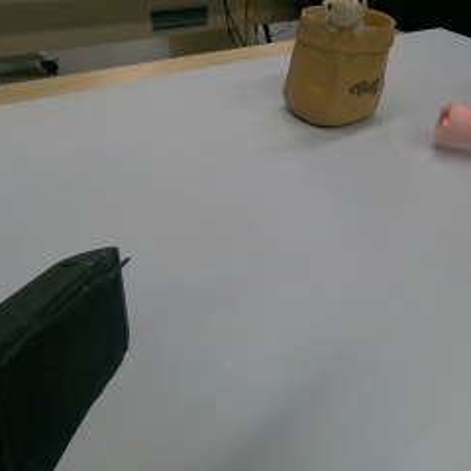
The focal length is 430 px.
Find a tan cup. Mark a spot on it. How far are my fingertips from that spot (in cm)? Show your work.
Where the fingertips would meet: pixel (323, 263), depth: about 11.4 cm
Tan cup: pixel (334, 85), depth: about 32.6 cm
Ahead = object depth - fingertip depth = 32.6 - 11.4 = 21.2 cm
Right of the fingertips: about 2.7 cm
Down from the fingertips: about -12.3 cm
Straight-line distance = sqrt(ahead^2 + right^2 + down^2) = sqrt(21.2^2 + 2.7^2 + (-12.3)^2) = 24.7 cm
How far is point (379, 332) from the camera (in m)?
0.194
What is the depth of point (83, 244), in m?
0.220
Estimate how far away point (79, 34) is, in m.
1.285
